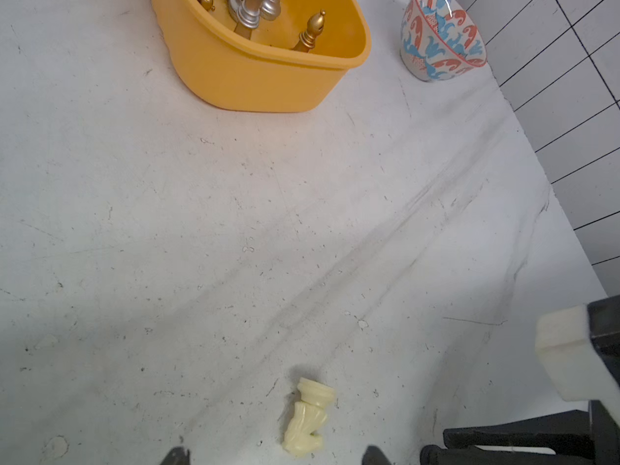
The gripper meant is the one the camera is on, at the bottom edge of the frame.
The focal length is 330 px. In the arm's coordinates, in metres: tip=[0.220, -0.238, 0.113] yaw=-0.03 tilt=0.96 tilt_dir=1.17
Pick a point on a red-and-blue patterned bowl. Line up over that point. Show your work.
Red-and-blue patterned bowl: at (443, 47)
Going straight down, the gripper lands at: (182, 443)
Gap right in the image ≈ 0.236 m
Gap up in the image ≈ 0.364 m
Image right, in the arm's axes = (cos(yaw), sin(yaw)) = (cos(-0.03), sin(-0.03)) = (1.000, -0.030)
Image up, in the arm's axes = (-sin(yaw), cos(yaw)) = (0.030, 1.000)
Move = gap right × image right + gap up × image up = 0.236 × (1.000, -0.030) + 0.364 × (0.030, 1.000) = (0.247, 0.357) m
Goal = tip + move = (0.220, -0.238) + (0.247, 0.357) = (0.467, 0.119) m
Distance to move = √(0.247² + 0.357²) = 0.434 m
Lined up already (within 0.02 m)? 0.434 ≥ 0.02, so no
